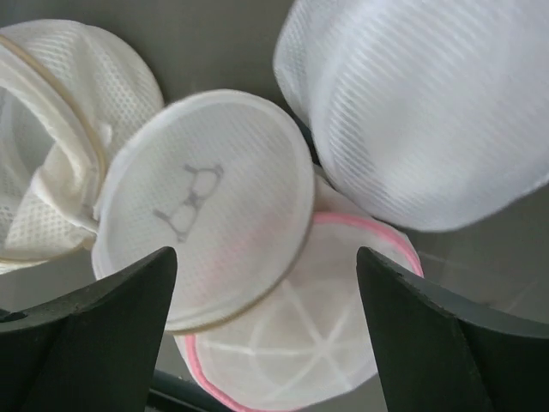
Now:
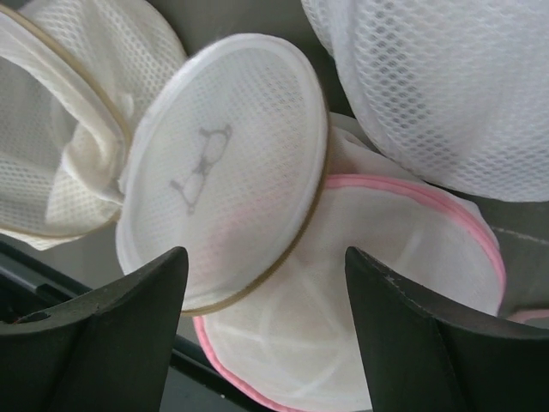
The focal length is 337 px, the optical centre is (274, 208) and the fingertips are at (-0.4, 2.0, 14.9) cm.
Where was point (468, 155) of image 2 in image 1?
[398, 197]
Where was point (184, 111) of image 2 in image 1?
[167, 147]
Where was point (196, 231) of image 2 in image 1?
[188, 258]
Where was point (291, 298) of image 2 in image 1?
[280, 314]
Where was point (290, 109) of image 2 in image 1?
[281, 158]
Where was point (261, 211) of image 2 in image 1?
[258, 242]
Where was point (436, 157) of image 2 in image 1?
[377, 198]
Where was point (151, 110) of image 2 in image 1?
[130, 142]
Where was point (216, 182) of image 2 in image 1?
[209, 214]
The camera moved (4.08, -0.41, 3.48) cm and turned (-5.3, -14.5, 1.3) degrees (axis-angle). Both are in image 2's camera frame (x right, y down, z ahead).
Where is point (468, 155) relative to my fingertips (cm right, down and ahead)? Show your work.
Same point in image 1: (398, 197)
Lens distortion: small
With the camera's turn undone = (398, 197) rotated by (5.3, 14.5, -1.3) degrees = (508, 157)
Shift in x = 508 − 468 = 40 px
Pixels from centre = 508 − 274 = 234 px
Depth = (focal length × move right − pixels from centre × move ahead) ÷ shift = (337 × 4.08 − 234 × 3.48) ÷ 40 = (1374.96 − 814.32) ÷ 40 = 560.64 ÷ 40 = 14.0 cm
Right of the camera = (x − centre x) × depth ÷ focal length = (468 − 274) × 14.0 ÷ 337 = 8.1 cm
Down from the camera = (y − centre y) × depth ÷ focal length = (155 − 208) × 14.0 ÷ 337 = -2.2 cm
From the fingertips = (right, down, depth) − fingertips = (8.1, -2.2, 14.0) − (-0.4, 2.0, 14.9) = (8.5, -4.2, -0.9) cm
Between the fingers? no
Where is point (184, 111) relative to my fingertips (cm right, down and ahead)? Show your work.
Same point in image 1: (167, 147)
Lens distortion: small
With the camera's turn undone = (167, 147) rotated by (5.3, 14.5, -1.3) degrees = (253, 119)
Shift in x = 253 − 184 = 69 px
Pixels from centre = 253 − 274 = -21 px
Depth = (focal length × move right − pixels from centre × move ahead) ÷ shift = (337 × 4.08 − (-21) × 3.48) ÷ 69 = (1374.96 − (-73.08)) ÷ 69 = 1448.04 ÷ 69 = 21.0 cm
Right of the camera = (x − centre x) × depth ÷ focal length = (184 − 274) × 21.0 ÷ 337 = -5.6 cm
Down from the camera = (y − centre y) × depth ÷ focal length = (111 − 208) × 21.0 ÷ 337 = -6.0 cm
From the fingertips = (right, down, depth) − fingertips = (-5.6, -6.0, 21.0) − (-0.4, 2.0, 14.9) = (-5.2, -8.0, 6.1) cm
Between the fingers? no
